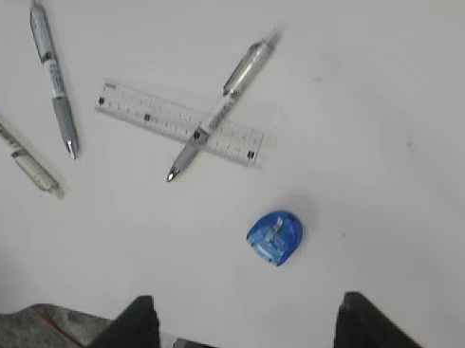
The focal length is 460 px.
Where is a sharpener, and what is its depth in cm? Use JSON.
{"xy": [274, 238], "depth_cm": 35.4}
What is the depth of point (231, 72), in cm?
36.9
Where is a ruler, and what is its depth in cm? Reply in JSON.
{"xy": [181, 121], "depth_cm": 38.5}
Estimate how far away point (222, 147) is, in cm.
37.0
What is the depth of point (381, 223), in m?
0.35
